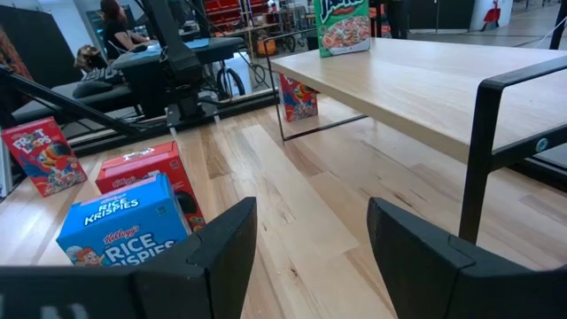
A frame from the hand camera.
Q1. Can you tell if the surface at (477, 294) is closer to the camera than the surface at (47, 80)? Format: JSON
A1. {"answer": true}

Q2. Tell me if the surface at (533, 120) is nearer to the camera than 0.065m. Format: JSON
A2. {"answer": false}

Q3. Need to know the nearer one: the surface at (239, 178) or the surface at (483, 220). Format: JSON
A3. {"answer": "surface at (483, 220)"}

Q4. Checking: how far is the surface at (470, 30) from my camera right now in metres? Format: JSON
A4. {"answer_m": 3.644}

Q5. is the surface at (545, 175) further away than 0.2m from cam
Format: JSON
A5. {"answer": true}

